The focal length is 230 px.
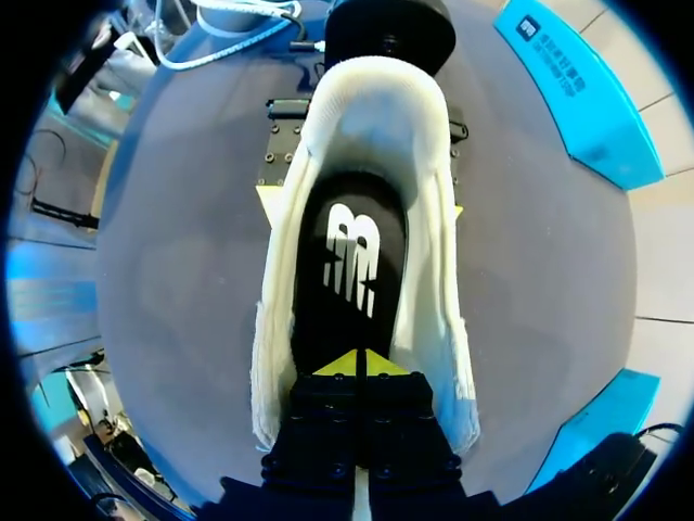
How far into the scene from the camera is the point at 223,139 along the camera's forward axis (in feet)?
0.51

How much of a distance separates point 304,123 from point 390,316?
0.413 ft

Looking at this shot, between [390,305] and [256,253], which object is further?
[256,253]

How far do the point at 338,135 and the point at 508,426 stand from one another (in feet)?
1.00

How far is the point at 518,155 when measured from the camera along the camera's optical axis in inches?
7.16

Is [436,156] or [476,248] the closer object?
[436,156]

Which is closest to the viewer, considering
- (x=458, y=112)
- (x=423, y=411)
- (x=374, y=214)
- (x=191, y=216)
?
(x=423, y=411)

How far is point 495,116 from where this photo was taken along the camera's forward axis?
7.15 inches

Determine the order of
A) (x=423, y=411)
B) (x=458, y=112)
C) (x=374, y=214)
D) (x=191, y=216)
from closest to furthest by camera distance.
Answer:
1. (x=423, y=411)
2. (x=374, y=214)
3. (x=191, y=216)
4. (x=458, y=112)

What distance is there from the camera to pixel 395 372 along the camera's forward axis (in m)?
0.09

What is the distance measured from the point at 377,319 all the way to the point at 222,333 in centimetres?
12.5

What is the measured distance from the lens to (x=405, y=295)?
0.399ft

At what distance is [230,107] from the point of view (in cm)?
15.7

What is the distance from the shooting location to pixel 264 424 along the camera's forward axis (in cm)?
6.6

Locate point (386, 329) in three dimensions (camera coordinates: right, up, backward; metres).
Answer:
(0.013, -0.035, -0.124)

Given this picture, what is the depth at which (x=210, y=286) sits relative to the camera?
152mm

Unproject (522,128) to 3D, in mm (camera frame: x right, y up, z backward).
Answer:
(191, 166, -185)

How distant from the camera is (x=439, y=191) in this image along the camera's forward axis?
7.9 cm

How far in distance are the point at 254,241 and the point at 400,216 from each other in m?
0.11

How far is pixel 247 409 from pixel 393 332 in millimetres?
148

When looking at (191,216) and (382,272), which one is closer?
(382,272)

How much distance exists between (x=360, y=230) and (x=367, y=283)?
29 millimetres

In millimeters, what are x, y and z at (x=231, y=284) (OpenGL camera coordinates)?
(-101, -14, -154)
